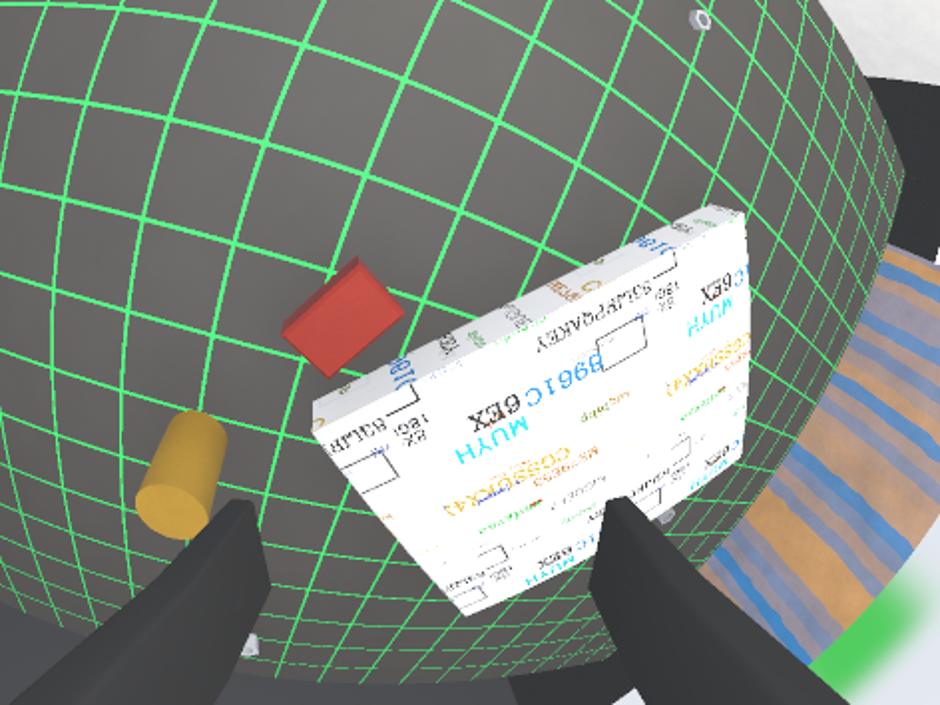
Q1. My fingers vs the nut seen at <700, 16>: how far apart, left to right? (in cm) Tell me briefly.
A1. From here, 12.6 cm right.

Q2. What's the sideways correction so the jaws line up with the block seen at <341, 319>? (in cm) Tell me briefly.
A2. Estimate: 3.0 cm left.

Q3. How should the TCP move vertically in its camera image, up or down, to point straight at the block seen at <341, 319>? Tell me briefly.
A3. It's up.

